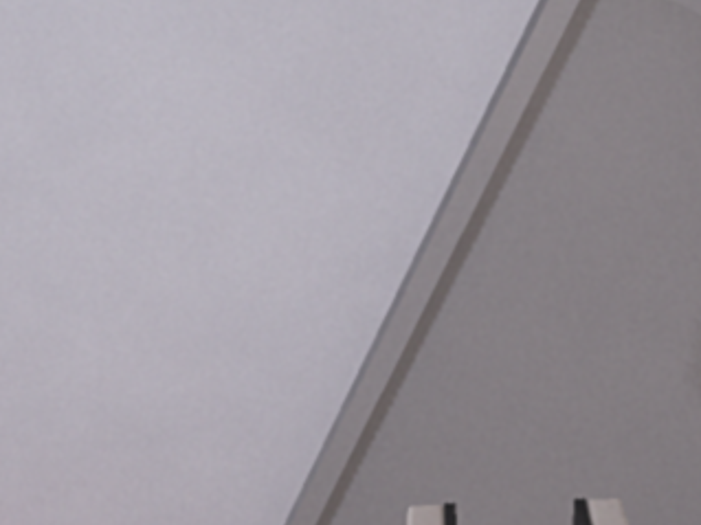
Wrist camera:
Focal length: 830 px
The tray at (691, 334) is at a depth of 20 centimetres.
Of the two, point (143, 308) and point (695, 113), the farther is point (143, 308).
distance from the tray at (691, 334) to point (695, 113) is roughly 6 centimetres
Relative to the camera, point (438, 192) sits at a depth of 19 centimetres.
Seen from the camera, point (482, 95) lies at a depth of 18 centimetres.
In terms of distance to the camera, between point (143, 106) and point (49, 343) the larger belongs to point (49, 343).
